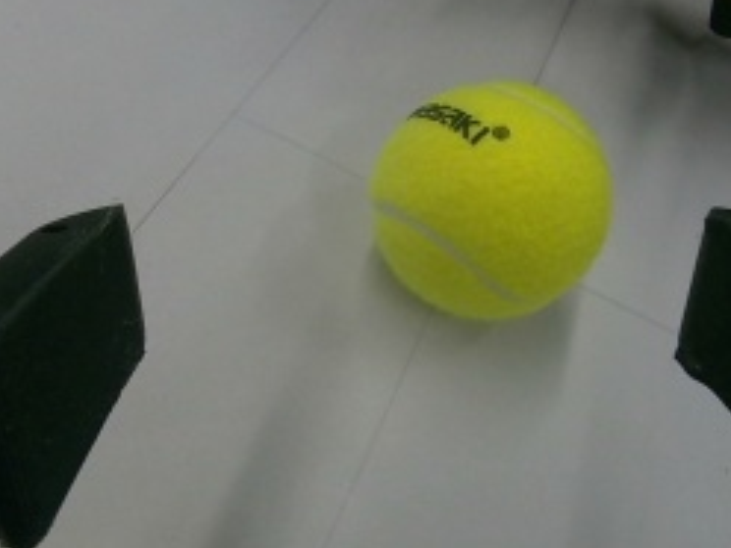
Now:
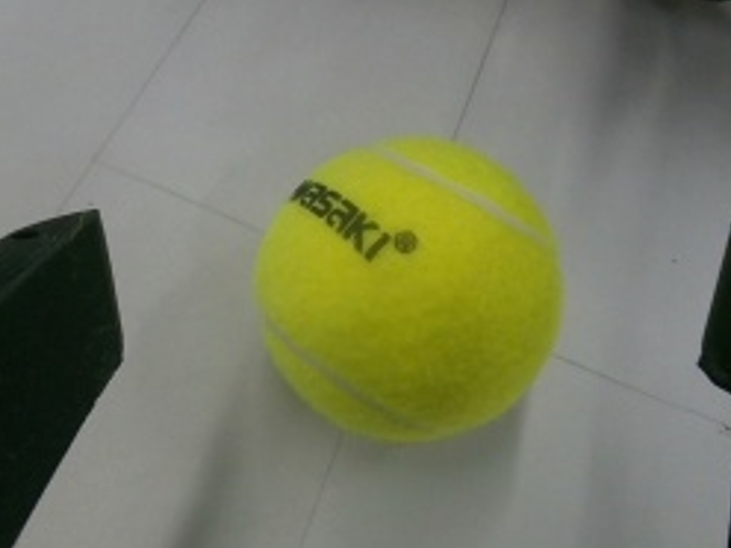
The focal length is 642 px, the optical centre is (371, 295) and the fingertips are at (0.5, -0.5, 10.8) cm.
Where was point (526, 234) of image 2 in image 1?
[587, 141]
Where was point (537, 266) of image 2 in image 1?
[595, 165]
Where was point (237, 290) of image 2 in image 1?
[343, 215]
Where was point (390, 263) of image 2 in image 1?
[489, 146]
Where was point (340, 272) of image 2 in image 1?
[450, 153]
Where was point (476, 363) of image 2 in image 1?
[548, 227]
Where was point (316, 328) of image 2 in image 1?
[429, 196]
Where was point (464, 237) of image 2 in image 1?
[543, 133]
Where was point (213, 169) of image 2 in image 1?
[325, 129]
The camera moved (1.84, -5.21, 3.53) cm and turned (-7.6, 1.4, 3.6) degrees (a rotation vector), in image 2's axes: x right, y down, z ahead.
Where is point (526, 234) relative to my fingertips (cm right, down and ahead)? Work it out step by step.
In image 1: (587, 141)
Lens distortion: small
Without the rotation = (587, 141) rotated by (7.6, -1.4, -3.6) degrees = (565, 36)
Parallax in y = 36 - 234 = -198 px
Pixels from centre = 36 - 295 = -259 px
Depth = (focal length · move down - pixels from centre · move ahead) / parallax = (642 · (-5.21) - (-259) · 3.53) / (-198) = (-3344.82 - (-914.27)) / (-198) = -2430.55 / (-198) = 12.3 cm
Right of the camera = (x - centre x) · depth / focal length = (526 - 371) · 12.3 / 642 = 3.0 cm
Down from the camera = (y - centre y) · depth / focal length = (234 - 295) · 12.3 / 642 = -1.2 cm
Offset = (right, down, depth) - fingertips = (3.0, -1.2, 12.3) - (0.5, -0.5, 10.8) = (2.5, -0.7, 1.5) cm
Between the fingers? no
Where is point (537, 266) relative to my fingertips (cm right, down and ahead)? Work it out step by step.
In image 1: (595, 165)
Lens distortion: small
Without the rotation = (595, 165) rotated by (7.6, -1.4, -3.6) degrees = (574, 61)
Parallax in y = 61 - 266 = -205 px
Pixels from centre = 61 - 295 = -234 px
Depth = (focal length · move down - pixels from centre · move ahead) / parallax = (642 · (-5.21) - (-234) · 3.53) / (-205) = (-3344.82 - (-826.02)) / (-205) = -2518.8 / (-205) = 12.3 cm
Right of the camera = (x - centre x) · depth / focal length = (537 - 371) · 12.3 / 642 = 3.2 cm
Down from the camera = (y - centre y) · depth / focal length = (266 - 295) · 12.3 / 642 = -0.6 cm
Offset = (right, down, depth) - fingertips = (3.2, -0.6, 12.3) - (0.5, -0.5, 10.8) = (2.7, -0.1, 1.5) cm
Between the fingers? maybe
